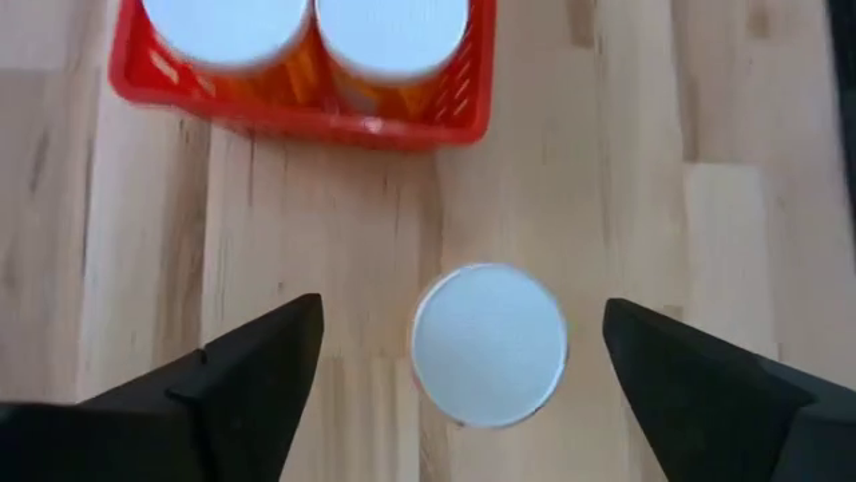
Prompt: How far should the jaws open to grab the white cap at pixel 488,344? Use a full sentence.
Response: The physical width of the white cap at pixel 488,344 comes out to 1.7 inches.

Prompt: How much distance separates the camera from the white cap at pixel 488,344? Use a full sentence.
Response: The white cap at pixel 488,344 appears at a camera distance of 4.8 inches.

